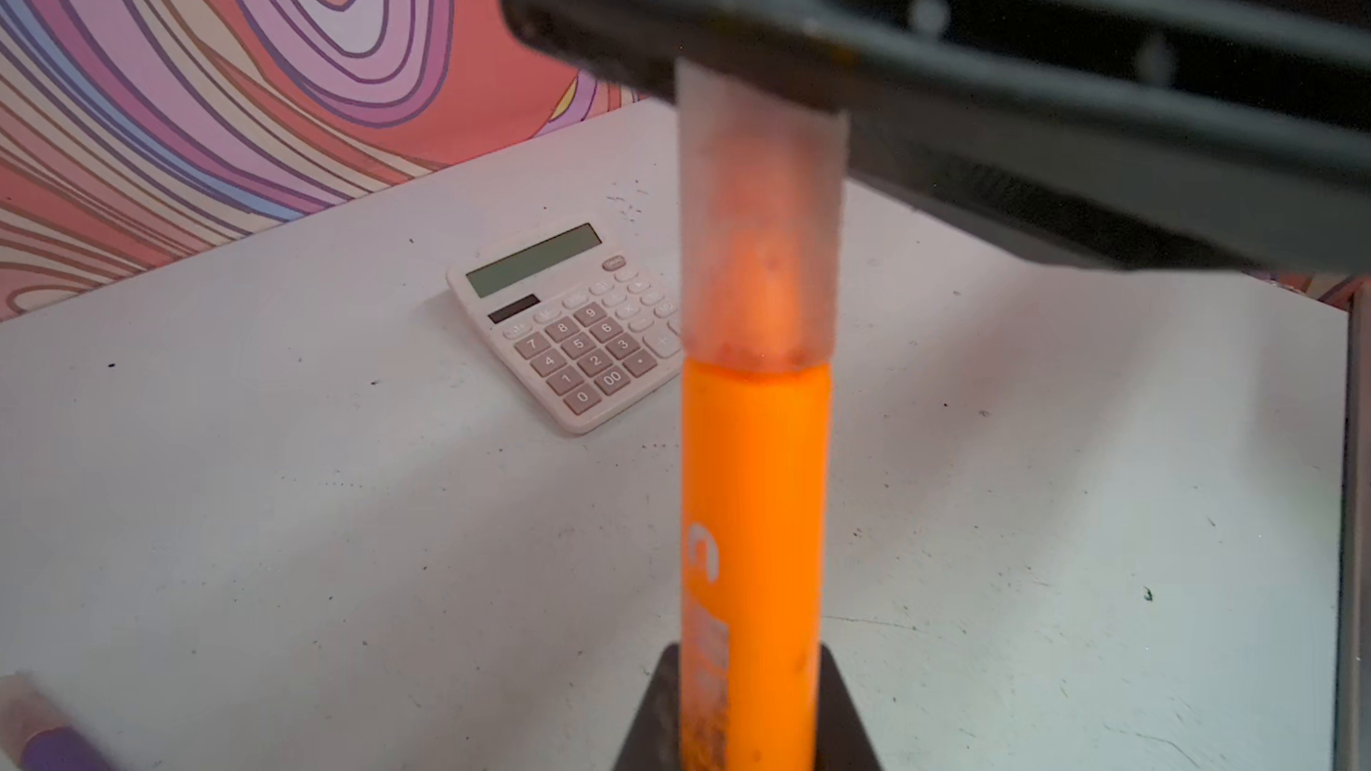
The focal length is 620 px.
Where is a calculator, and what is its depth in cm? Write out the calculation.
Pixel: (577, 314)
Endpoints: (506, 364), (637, 264)
Apparent size = sqrt((637 - 506)^2 + (364 - 264)^2) = 165 px
Physical size: about 11.4 cm
Depth = focal length * physical size / apparent size = 620 * 11.4 / 165 = 42.8 cm
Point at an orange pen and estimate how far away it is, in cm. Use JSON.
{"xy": [737, 682], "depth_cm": 6.0}
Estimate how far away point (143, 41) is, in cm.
43.5
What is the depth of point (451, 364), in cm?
39.7
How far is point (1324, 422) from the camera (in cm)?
40.9
